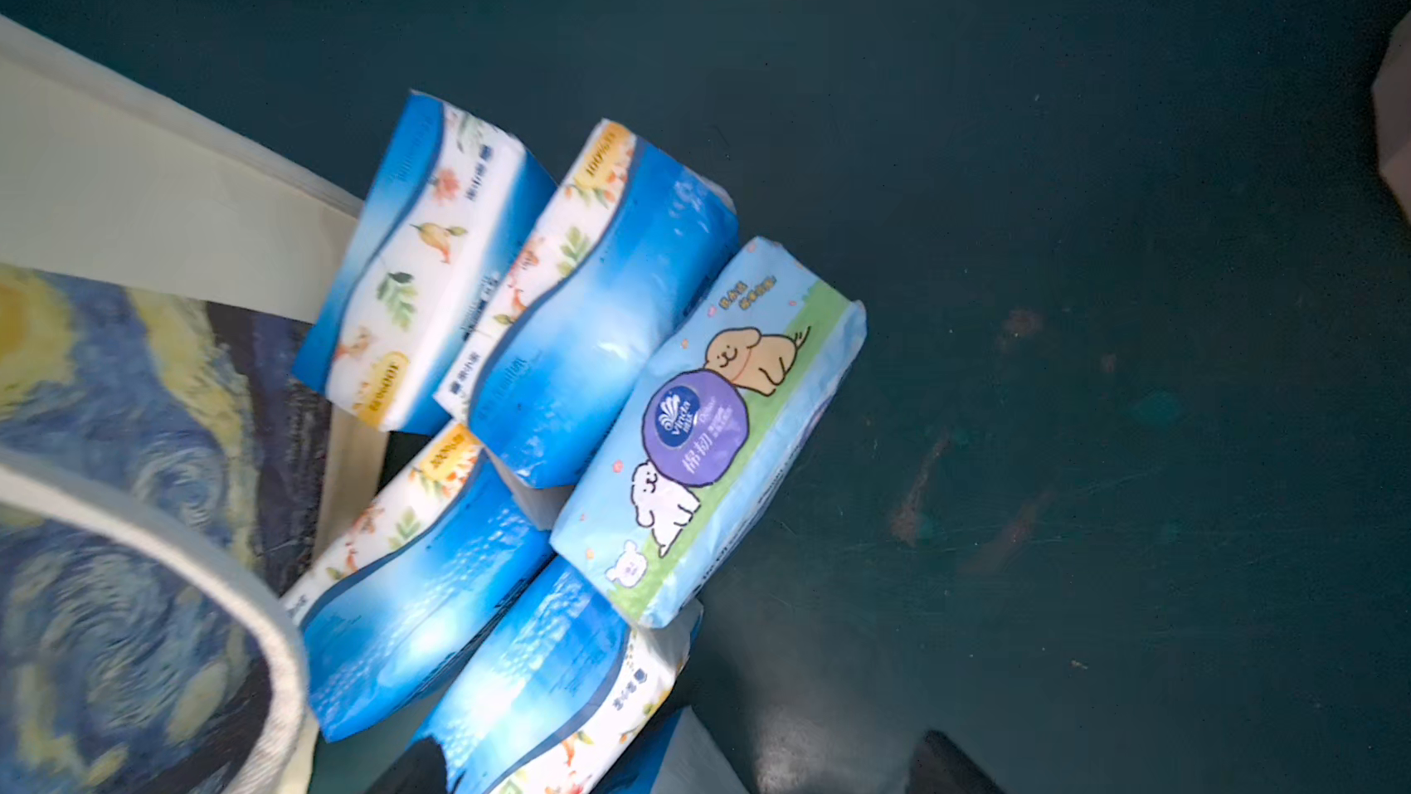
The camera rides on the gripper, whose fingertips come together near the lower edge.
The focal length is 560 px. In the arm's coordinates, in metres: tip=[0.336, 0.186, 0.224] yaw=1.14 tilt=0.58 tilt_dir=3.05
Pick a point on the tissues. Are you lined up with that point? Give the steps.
Tissues: pixel (600, 332)
Going straight down, the gripper lands at: (747, 602)
Error right in the picture ≈ -0.054 m
Error up in the picture ≈ 0.113 m
Picture right, in the arm's axes = (cos(yaw), sin(yaw)) = (cos(1.14), sin(1.14)) = (0.418, 0.909)
Picture up, in the arm's axes = (-sin(yaw), cos(yaw)) = (-0.909, 0.418)
Move = error right × picture right + error up × picture up = -0.054 × (0.418, 0.909) + 0.113 × (-0.909, 0.418) = (-0.125, -0.002) m
Goal = tip + move = (0.336, 0.186) + (-0.125, -0.002) = (0.211, 0.184) m
Distance to move = √((-0.125)² + (-0.002)²) = 0.125 m
Lined up (within 0.02 m)? 0.125 ≥ 0.02, so no
